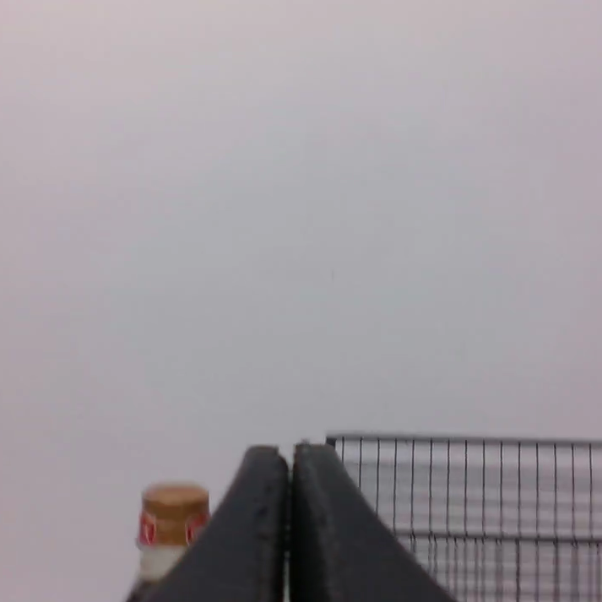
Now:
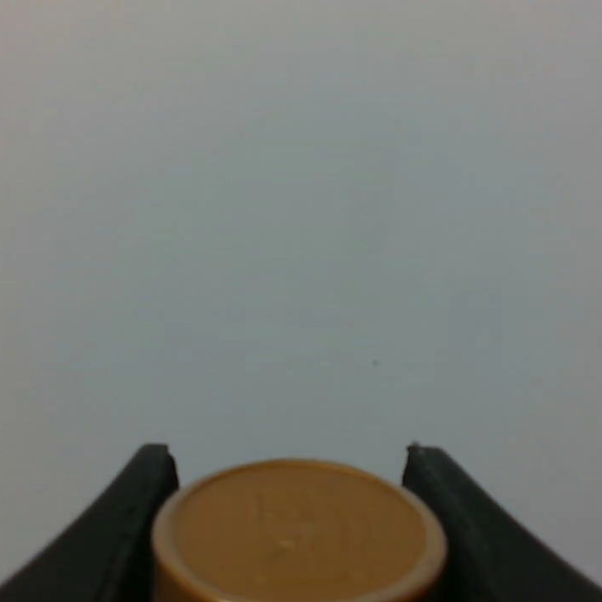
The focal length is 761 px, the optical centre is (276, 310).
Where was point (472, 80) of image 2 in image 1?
[371, 39]
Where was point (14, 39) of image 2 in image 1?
[92, 24]
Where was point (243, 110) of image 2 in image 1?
[235, 60]
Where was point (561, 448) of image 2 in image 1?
[451, 268]
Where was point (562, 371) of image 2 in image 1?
[445, 215]
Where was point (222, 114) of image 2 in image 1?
[222, 63]
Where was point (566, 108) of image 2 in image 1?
[427, 53]
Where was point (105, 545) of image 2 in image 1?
on the gripper
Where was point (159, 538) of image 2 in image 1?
on the gripper
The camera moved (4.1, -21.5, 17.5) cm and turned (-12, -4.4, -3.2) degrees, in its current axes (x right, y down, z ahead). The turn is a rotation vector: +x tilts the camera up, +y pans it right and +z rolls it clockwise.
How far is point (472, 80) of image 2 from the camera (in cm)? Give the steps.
Same point in image 1: (371, 39)
Lens distortion: small
Without the rotation = (371, 39) rotated by (12, 4.4, 3.2) degrees = (466, -155)
Shift in y = -155 - 80 = -235 px
Pixels from centre = -155 - 310 = -465 px
Depth = (focal length · move down - pixels from centre · move ahead) / shift = (761 · (-21.5) - (-465) · 17.5) / (-235) = (-16361.5 - (-8137.5)) / (-235) = -8224 / (-235) = 35.0 cm
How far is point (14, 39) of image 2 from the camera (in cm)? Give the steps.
Same point in image 1: (92, 24)
Lens distortion: small
Without the rotation = (92, 24) rotated by (12, 4.4, 3.2) degrees = (159, -180)
Shift in y = -180 - 39 = -219 px
Pixels from centre = -180 - 310 = -490 px
Depth = (focal length · move down - pixels from centre · move ahead) / shift = (761 · (-21.5) - (-490) · 17.5) / (-219) = (-16361.5 - (-8575)) / (-219) = -7786.5 / (-219) = 35.6 cm
